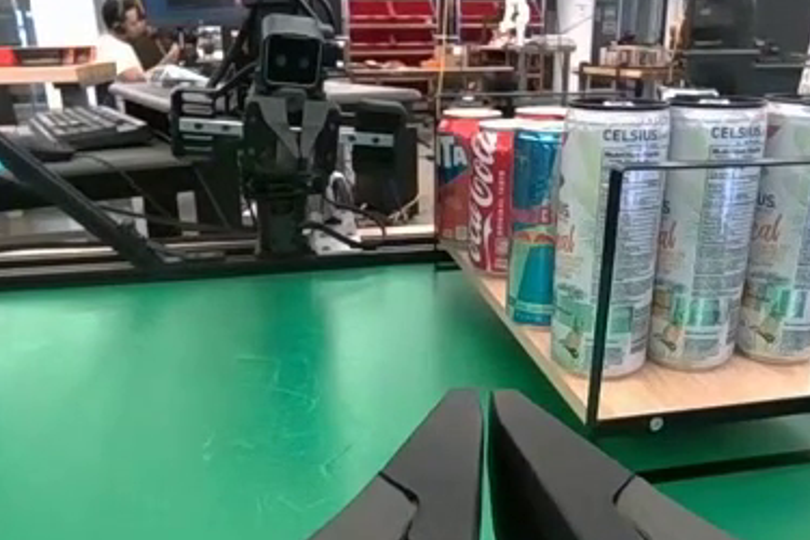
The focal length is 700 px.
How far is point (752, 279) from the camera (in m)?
0.418
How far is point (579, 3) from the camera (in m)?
4.059
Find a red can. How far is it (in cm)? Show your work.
Location: (461, 122)
Endpoints: (439, 238), (473, 108)
Apparent size = √((473 − 439)² + (238 − 108)²) = 134 px
Real size ≈ 13.0 cm
Distance from the camera = focal length × real size ÷ apparent size = 700 × 13.0 ÷ 134 = 67.9 cm
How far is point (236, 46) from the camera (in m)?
0.629
